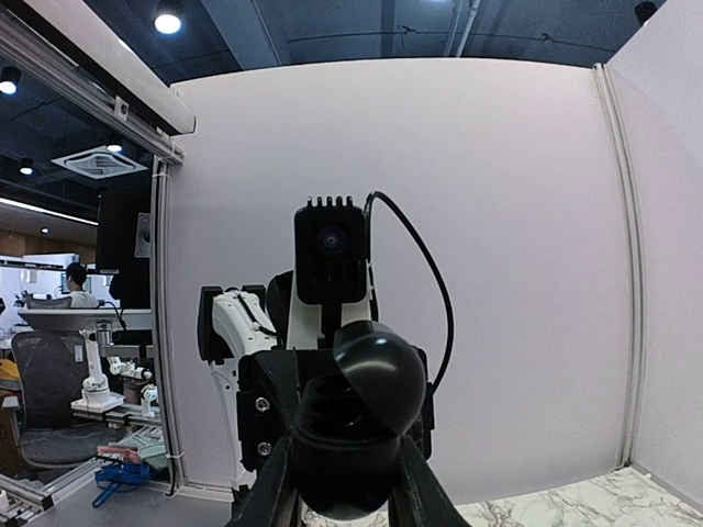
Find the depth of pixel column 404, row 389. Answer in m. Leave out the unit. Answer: 0.084
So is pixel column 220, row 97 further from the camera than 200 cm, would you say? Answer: no
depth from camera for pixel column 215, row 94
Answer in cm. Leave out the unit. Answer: 75.0
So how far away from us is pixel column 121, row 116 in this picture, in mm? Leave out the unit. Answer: 516
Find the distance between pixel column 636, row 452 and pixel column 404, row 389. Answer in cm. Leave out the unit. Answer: 93.6
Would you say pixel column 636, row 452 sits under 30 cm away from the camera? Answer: no
